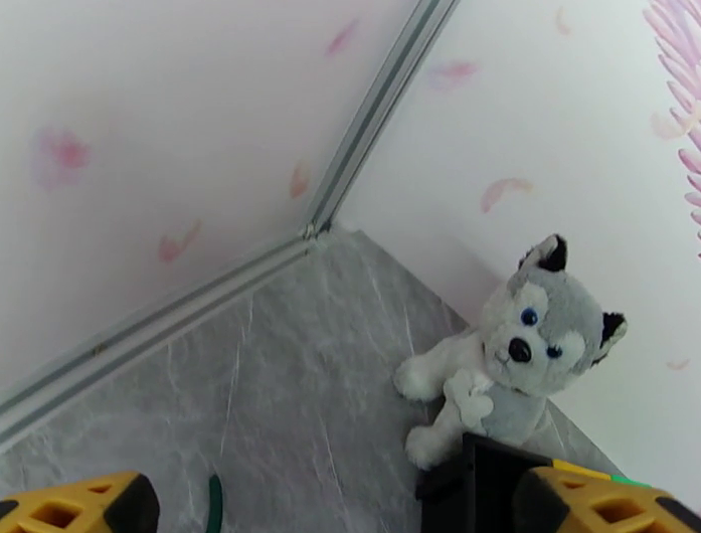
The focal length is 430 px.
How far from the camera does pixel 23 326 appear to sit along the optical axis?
27.0 centimetres

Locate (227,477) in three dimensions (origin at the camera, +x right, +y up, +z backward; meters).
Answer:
(-0.097, -0.165, -0.294)

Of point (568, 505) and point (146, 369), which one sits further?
point (146, 369)

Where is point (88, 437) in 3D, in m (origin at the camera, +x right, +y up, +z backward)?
(-0.202, -0.129, -0.256)

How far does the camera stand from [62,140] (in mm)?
216

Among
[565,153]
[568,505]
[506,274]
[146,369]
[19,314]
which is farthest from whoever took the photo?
[506,274]

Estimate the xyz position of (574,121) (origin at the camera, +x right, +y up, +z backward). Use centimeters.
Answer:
(26.7, 17.6, -42.7)

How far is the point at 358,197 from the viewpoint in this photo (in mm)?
618

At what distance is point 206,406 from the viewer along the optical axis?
0.331m

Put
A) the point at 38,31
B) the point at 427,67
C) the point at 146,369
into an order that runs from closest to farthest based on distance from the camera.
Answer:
the point at 38,31 < the point at 146,369 < the point at 427,67

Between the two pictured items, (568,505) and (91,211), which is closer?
(568,505)

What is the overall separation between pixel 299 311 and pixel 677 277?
1.570 feet

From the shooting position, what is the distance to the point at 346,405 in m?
0.399

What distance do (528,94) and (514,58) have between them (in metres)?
0.047

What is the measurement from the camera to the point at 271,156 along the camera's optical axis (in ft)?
1.479

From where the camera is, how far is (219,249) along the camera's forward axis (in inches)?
19.25

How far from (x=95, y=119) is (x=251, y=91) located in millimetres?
156

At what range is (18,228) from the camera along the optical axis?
221mm

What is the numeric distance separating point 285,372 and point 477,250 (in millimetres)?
306

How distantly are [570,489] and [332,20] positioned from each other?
0.412 meters

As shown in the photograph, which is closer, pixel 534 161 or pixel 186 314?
pixel 186 314

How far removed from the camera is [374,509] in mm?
328

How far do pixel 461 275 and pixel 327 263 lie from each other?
0.186 meters
